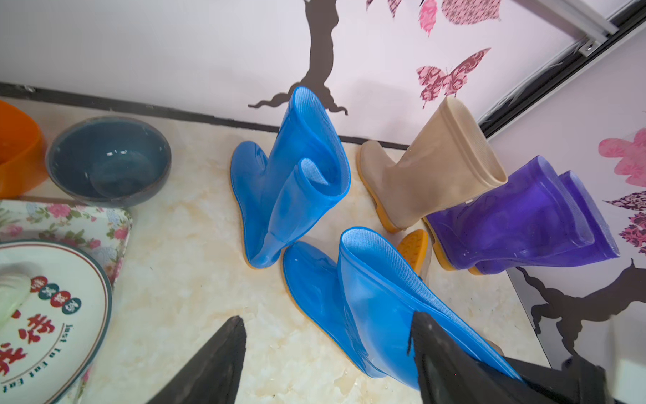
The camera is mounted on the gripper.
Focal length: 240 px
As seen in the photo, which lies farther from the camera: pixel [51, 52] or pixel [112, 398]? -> Pixel [51, 52].
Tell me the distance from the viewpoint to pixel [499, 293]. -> Around 634 millimeters.
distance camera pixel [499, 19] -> Around 492 millimeters.
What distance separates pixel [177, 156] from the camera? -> Around 452 millimeters.
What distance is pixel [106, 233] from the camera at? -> Around 359 millimeters.
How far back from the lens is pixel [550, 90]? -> Around 632 millimeters.
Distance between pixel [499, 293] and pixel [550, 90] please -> Around 530 millimeters.
